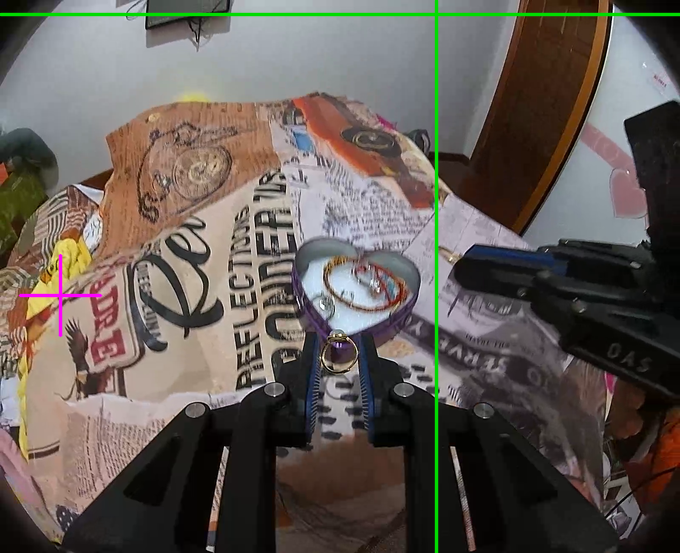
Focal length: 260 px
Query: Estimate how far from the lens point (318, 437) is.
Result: Around 13.0 centimetres
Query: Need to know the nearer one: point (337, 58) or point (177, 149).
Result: Point (177, 149)
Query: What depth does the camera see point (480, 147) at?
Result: Around 175.1 centimetres
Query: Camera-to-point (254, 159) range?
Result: Around 43.0 centimetres
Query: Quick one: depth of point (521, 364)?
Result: Around 15.5 centimetres
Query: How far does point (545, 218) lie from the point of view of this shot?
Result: Around 92.3 centimetres
